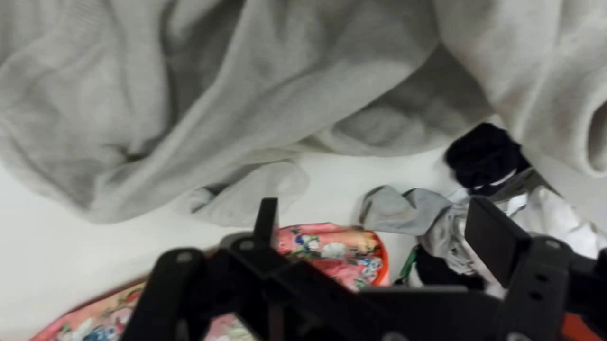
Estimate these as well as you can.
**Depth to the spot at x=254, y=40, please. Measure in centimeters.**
20.2

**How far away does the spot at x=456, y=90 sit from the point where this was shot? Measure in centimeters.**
27.9

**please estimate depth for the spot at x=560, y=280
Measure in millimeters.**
90

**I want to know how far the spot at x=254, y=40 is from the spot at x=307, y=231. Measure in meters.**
0.234

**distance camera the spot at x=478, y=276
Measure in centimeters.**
44.2

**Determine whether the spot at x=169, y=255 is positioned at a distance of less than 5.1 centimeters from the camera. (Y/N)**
N

